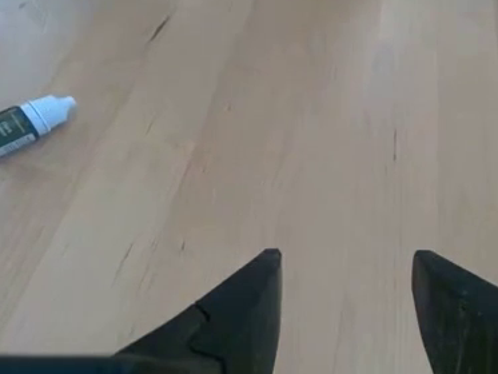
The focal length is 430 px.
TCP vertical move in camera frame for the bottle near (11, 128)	Up.
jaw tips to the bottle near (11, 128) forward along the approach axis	11.5 centimeters.
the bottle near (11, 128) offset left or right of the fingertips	Left: 15.6 centimeters.
